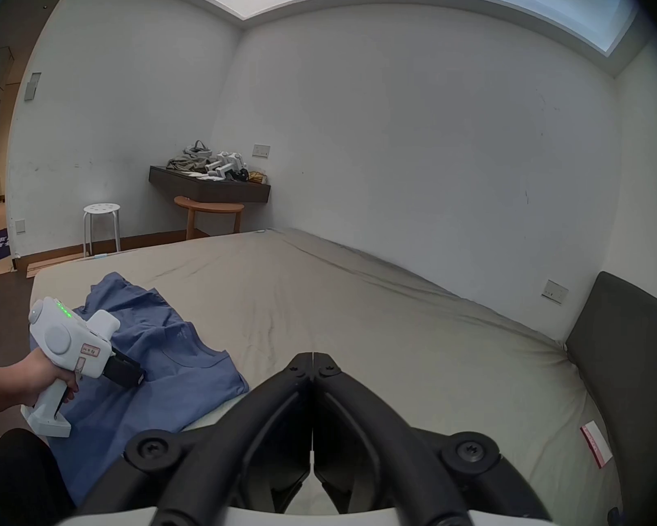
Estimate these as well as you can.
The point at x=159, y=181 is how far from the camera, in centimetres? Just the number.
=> 143.1
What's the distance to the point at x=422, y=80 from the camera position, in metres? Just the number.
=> 1.007
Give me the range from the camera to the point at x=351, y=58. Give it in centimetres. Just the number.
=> 115.1
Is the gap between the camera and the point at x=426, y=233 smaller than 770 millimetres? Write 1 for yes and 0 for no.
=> 0
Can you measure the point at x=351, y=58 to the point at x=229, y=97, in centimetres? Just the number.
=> 122.8
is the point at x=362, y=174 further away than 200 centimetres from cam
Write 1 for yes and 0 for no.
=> 0
